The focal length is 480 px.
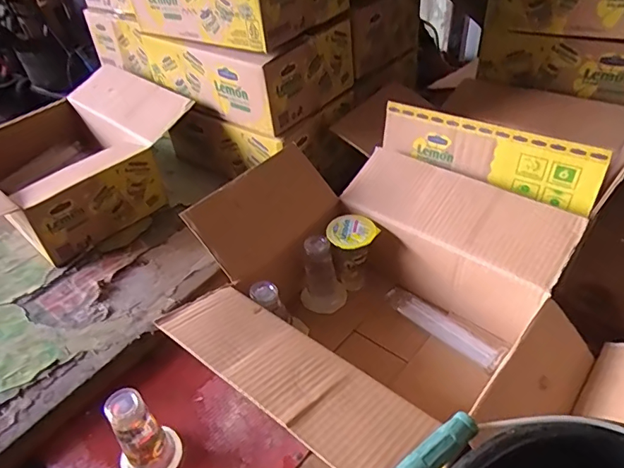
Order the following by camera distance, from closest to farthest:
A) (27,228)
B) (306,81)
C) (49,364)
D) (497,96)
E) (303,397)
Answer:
1. (303,397)
2. (49,364)
3. (27,228)
4. (306,81)
5. (497,96)

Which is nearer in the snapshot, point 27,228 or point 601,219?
point 27,228

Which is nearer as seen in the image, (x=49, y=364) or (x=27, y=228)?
(x=49, y=364)

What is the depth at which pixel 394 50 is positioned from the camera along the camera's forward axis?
3.434ft

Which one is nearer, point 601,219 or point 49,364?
point 49,364

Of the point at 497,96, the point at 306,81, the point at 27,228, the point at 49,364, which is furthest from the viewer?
the point at 497,96

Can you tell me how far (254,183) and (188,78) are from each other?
358 millimetres

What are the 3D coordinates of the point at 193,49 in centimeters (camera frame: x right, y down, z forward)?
(-21.5, -33.5, 86.6)

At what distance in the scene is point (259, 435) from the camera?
61.1 cm

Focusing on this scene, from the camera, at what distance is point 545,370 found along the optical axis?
1.809 feet

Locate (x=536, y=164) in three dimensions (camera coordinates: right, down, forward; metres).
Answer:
(0.324, -0.099, 0.692)

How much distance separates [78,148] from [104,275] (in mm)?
393

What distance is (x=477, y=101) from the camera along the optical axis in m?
1.03

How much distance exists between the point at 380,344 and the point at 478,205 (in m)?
0.25

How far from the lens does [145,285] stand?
773 millimetres

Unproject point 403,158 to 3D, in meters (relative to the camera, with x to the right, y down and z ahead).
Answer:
(0.147, -0.121, 0.771)

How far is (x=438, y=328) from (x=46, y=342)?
577 millimetres

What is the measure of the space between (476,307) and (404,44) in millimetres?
666

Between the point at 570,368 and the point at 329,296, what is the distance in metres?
0.34

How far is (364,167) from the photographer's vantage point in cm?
79.8

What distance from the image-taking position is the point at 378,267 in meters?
0.77

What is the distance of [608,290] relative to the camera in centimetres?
76.3

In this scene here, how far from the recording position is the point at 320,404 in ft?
1.57
